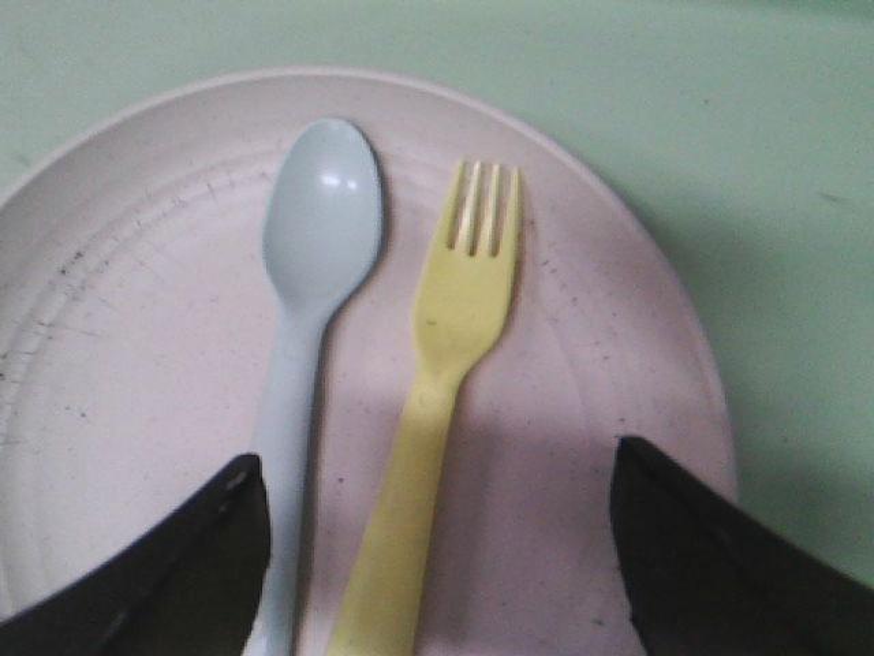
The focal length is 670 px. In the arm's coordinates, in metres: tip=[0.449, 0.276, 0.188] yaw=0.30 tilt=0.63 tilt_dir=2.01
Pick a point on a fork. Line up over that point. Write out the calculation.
Fork: pixel (458, 316)
Spot straight below the gripper: (473, 494)
Error right in the picture ≈ -0.003 m
Error up in the picture ≈ 0.046 m
Picture right, in the arm's axes = (cos(yaw), sin(yaw)) = (cos(0.30), sin(0.30)) = (0.955, 0.296)
Picture up, in the arm's axes = (-sin(yaw), cos(yaw)) = (-0.296, 0.955)
Move = error right * picture right + error up * picture up = -0.003 * (0.955, 0.296) + 0.046 * (-0.296, 0.955) = (-0.016, 0.043) m
Target = tip + move = (0.449, 0.276) + (-0.016, 0.043) = (0.433, 0.319) m
Length of the move = sqrt((-0.016)^2 + 0.043^2) = 0.046 m
Lined up already (within 0.02 m)? 0.046 >= 0.02, so no
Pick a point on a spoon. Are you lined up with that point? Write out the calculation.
Spoon: pixel (314, 233)
Spot straight below the gripper: (473, 494)
Error right in the picture ≈ -0.039 m
Error up in the picture ≈ 0.069 m
Picture right, in the arm's axes = (cos(yaw), sin(yaw)) = (cos(0.30), sin(0.30)) = (0.955, 0.296)
Picture up, in the arm's axes = (-sin(yaw), cos(yaw)) = (-0.296, 0.955)
Move = error right * picture right + error up * picture up = -0.039 * (0.955, 0.296) + 0.069 * (-0.296, 0.955) = (-0.058, 0.054) m
Target = tip + move = (0.449, 0.276) + (-0.058, 0.054) = (0.391, 0.330) m
Length of the move = sqrt((-0.058)^2 + 0.054^2) = 0.079 m
Lined up (within 0.02 m)? 0.079 >= 0.02, so no
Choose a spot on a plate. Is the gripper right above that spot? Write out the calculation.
Plate: pixel (138, 342)
Spot straight below the gripper: (473, 494)
Error right in the picture ≈ -0.089 m
Error up in the picture ≈ 0.042 m
Picture right, in the arm's axes = (cos(yaw), sin(yaw)) = (cos(0.30), sin(0.30)) = (0.955, 0.296)
Picture up, in the arm's axes = (-sin(yaw), cos(yaw)) = (-0.296, 0.955)
Move = error right * picture right + error up * picture up = -0.089 * (0.955, 0.296) + 0.042 * (-0.296, 0.955) = (-0.097, 0.014) m
Target = tip + move = (0.449, 0.276) + (-0.097, 0.014) = (0.352, 0.290) m
Length of the move = sqrt((-0.097)^2 + 0.014^2) = 0.098 m
Lined up (within 0.02 m)? 0.098 >= 0.02, so no
